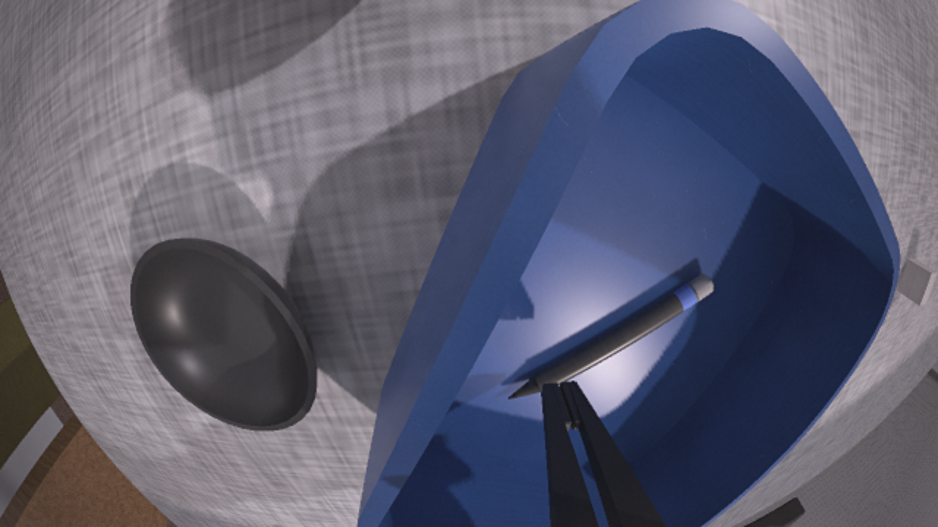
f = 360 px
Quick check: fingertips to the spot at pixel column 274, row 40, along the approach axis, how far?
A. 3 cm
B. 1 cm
A
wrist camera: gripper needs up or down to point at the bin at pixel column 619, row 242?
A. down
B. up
B
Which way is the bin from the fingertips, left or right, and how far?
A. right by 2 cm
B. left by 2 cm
A
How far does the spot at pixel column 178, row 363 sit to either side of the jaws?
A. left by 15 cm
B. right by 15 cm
A
